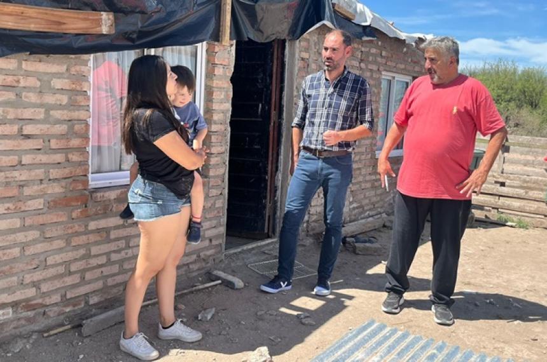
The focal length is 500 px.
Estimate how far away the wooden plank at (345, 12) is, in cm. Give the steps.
Opposite edges: (333, 5), (354, 19)
Physical span ≈ 30.8 cm
Span in the image = √((354 − 333)² + (19 − 5)²) = 25 px
Distance = focal length × physical span / span in the image = 500 × 30.8 / 25 = 616.0 cm
